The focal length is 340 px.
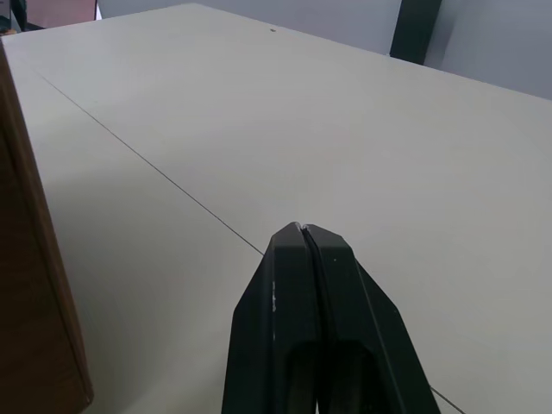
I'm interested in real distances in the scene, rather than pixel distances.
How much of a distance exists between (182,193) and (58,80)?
12.18 inches

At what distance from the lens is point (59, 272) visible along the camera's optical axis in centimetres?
9.6

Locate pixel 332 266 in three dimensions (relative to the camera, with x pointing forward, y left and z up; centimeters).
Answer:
(6.9, -1.2, -1.2)

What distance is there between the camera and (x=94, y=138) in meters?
0.319

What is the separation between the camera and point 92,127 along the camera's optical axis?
33.6cm

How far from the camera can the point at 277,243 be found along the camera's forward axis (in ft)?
0.246

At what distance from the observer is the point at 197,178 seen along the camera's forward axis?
0.271 meters

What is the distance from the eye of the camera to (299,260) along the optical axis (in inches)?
2.77

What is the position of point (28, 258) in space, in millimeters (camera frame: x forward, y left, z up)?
(86, 64, -13)

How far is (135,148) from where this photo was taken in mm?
305

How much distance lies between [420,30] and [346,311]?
2.438 ft

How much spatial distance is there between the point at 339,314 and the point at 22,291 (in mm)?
86

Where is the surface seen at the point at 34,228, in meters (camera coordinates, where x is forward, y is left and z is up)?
(0.083, 0.060, -0.005)

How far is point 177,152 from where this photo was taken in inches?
11.83

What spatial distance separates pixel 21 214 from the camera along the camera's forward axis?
80 mm

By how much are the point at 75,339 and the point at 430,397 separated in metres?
0.113

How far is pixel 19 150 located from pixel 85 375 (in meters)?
0.097
